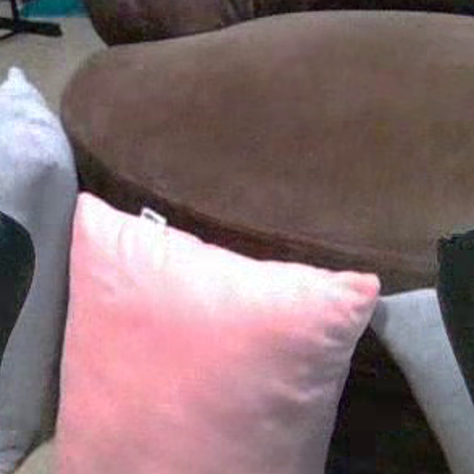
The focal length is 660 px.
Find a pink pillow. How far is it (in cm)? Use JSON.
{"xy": [207, 358], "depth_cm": 48.7}
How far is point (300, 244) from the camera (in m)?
0.525
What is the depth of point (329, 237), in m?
0.512
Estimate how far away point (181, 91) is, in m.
0.665
